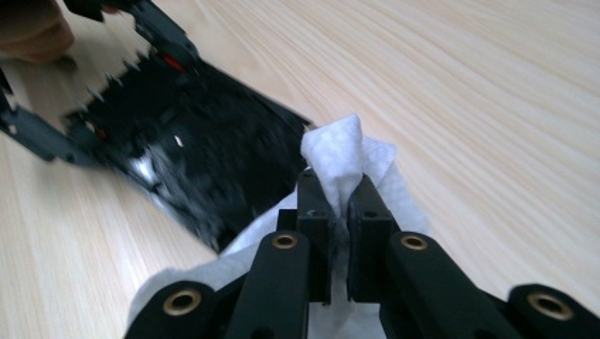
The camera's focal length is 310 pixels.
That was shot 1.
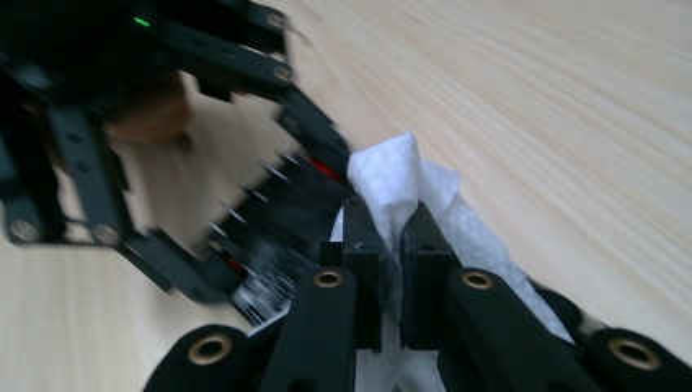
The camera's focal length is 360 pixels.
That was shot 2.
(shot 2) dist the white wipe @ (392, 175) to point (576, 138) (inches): 5.6
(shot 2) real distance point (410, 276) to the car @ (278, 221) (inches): 2.6
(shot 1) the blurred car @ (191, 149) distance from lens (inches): 5.3
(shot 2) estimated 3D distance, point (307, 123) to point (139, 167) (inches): 5.0
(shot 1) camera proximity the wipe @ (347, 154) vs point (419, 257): point (419, 257)
